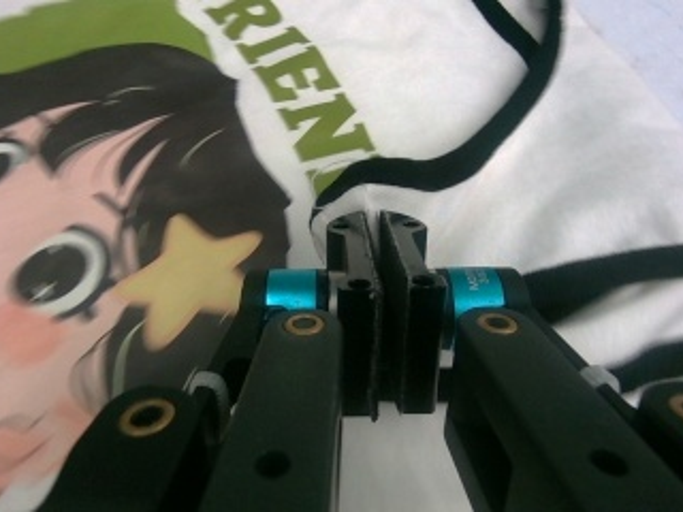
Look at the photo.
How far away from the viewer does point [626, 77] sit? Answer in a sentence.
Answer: Looking through the camera, point [626, 77] is about 17.3cm away.
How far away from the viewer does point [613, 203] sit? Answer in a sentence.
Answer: Looking through the camera, point [613, 203] is about 14.6cm away.
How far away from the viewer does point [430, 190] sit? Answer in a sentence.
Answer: Looking through the camera, point [430, 190] is about 14.1cm away.
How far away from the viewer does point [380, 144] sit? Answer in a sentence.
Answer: Looking through the camera, point [380, 144] is about 14.7cm away.
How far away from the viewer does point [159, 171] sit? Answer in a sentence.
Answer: Looking through the camera, point [159, 171] is about 13.4cm away.
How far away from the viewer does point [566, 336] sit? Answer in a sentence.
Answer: Looking through the camera, point [566, 336] is about 12.4cm away.
